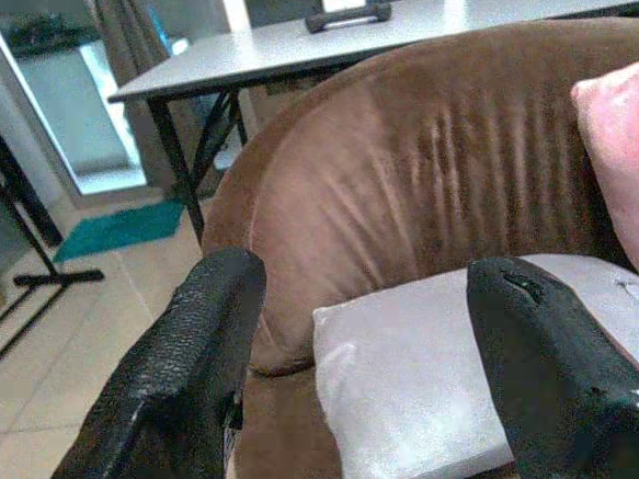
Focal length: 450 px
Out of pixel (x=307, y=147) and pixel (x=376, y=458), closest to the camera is pixel (x=376, y=458).
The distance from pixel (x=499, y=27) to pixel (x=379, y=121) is 24.4 cm.
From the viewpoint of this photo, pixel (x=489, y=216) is 66.7 cm away.
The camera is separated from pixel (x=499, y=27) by 68.5 cm.
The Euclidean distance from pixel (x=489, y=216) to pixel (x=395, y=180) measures 15.2 cm.
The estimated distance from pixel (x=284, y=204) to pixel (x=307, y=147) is 9.4 cm.
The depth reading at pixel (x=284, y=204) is 59.4 cm.
